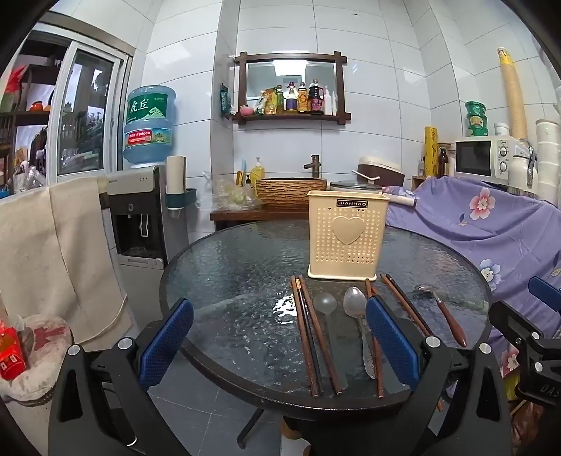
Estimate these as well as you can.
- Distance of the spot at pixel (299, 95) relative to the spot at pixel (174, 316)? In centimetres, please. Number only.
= 142.9
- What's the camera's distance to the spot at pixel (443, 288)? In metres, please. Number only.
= 0.320
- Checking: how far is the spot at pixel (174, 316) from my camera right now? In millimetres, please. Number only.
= 88
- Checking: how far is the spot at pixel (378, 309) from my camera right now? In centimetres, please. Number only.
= 9.5
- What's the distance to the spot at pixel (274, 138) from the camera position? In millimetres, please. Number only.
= 1327
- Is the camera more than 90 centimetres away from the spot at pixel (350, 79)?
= Yes
